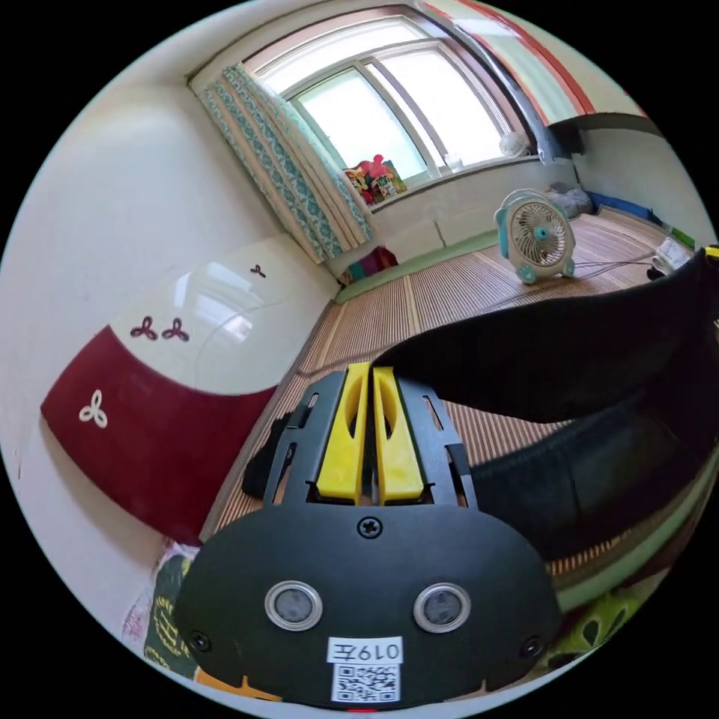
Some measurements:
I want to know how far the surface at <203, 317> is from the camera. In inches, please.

I'd estimate 28.5 inches.

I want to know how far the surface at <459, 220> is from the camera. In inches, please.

I'd estimate 56.1 inches.

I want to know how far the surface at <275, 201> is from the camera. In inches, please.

I'd estimate 55.2 inches.

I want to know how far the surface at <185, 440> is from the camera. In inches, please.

I'd estimate 19.7 inches.

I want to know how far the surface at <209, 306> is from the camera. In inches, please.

I'd estimate 30.1 inches.

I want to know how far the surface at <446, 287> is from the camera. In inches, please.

I'd estimate 39.4 inches.

